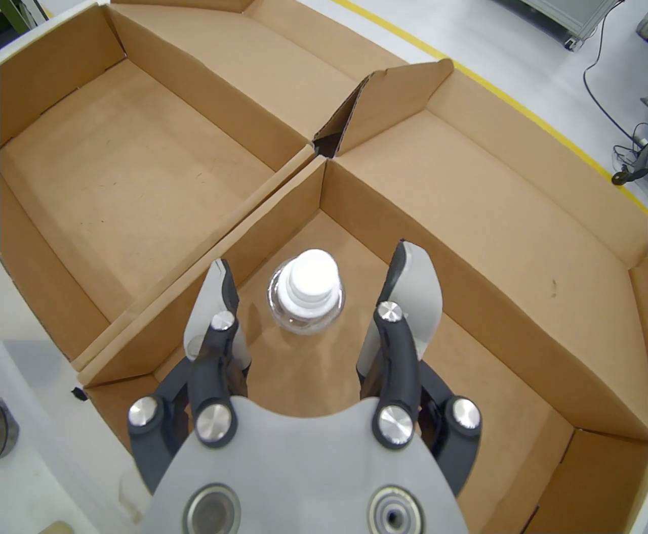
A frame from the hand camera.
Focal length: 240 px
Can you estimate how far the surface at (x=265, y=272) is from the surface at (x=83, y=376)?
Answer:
~133 mm
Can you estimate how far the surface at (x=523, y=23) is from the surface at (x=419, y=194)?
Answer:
~2560 mm
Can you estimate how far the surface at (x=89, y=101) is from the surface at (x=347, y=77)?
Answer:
~316 mm
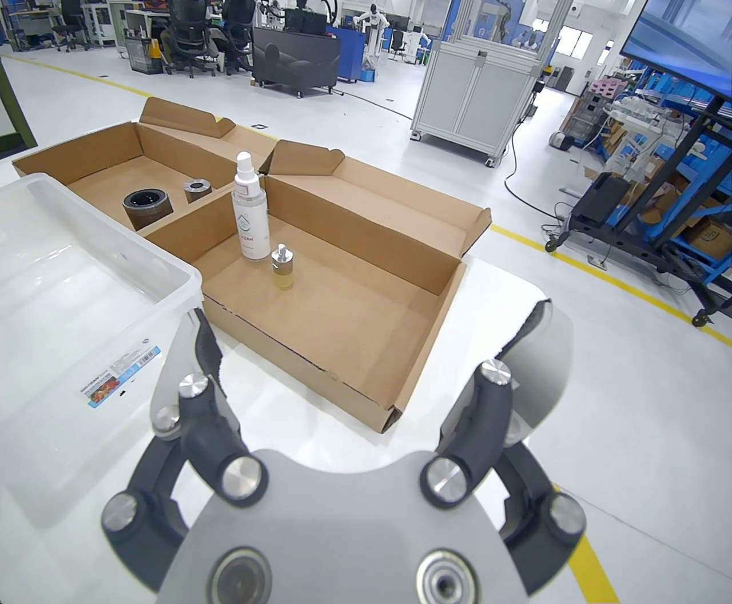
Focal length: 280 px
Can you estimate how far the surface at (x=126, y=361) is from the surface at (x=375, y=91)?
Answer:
~4624 mm
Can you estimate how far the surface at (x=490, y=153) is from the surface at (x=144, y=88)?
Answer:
~3479 mm
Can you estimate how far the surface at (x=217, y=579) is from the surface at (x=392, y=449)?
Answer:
~238 mm
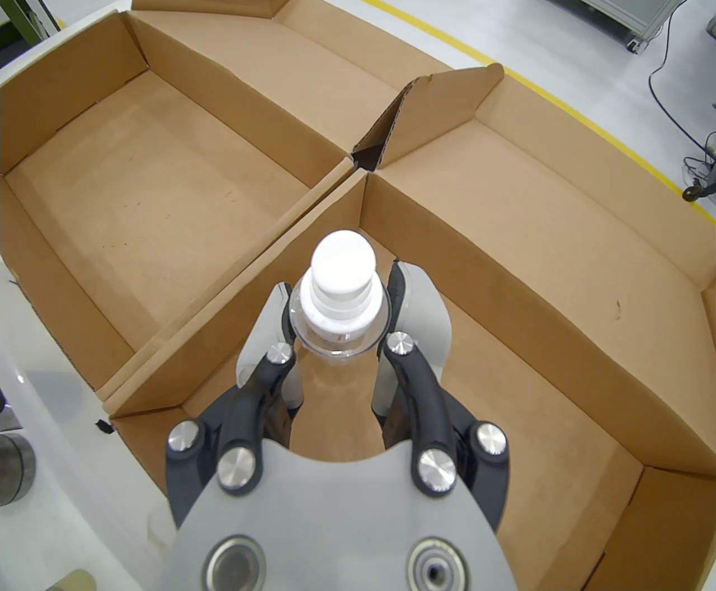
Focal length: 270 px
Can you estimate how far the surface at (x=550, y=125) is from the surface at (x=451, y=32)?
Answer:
~1647 mm
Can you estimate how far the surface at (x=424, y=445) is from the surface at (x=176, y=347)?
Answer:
~139 mm
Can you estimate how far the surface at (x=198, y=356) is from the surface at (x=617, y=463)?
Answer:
~321 mm
